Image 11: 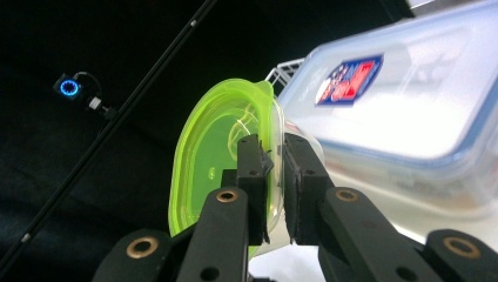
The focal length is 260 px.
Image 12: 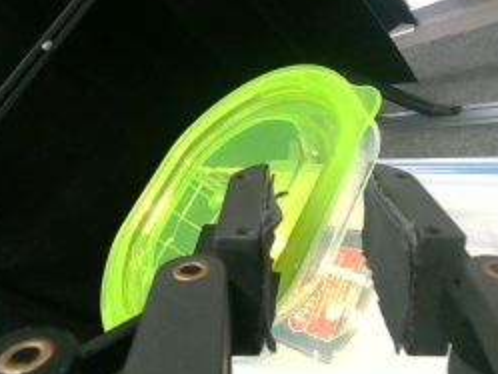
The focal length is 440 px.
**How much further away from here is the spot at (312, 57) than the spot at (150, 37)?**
It's 228 mm deeper.

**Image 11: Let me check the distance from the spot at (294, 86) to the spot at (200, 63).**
The distance is about 1017 mm.

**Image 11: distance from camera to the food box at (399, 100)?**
Approximately 164 mm.

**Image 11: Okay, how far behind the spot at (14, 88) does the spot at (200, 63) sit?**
by 300 mm

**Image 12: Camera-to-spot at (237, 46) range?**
Roughly 1346 mm from the viewpoint.

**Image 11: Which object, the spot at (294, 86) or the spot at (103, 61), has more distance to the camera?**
Looks like the spot at (103, 61).

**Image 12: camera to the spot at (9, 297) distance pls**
Its depth is about 1116 mm.

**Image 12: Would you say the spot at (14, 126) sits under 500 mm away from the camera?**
nope

